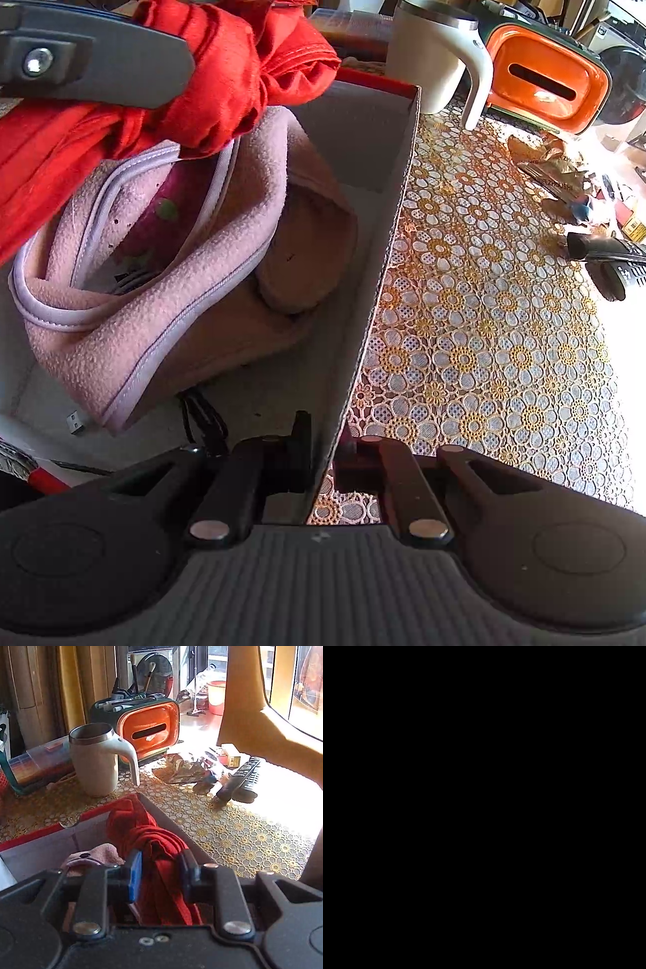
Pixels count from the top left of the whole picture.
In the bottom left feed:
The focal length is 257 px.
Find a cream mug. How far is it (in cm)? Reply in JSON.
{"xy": [96, 763], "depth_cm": 45.3}
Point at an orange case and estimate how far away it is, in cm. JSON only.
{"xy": [151, 732], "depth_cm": 57.7}
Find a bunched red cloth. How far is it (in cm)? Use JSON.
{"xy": [158, 853], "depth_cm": 13.6}
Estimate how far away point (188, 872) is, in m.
0.106
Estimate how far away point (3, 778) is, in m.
0.441
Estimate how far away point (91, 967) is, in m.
0.046
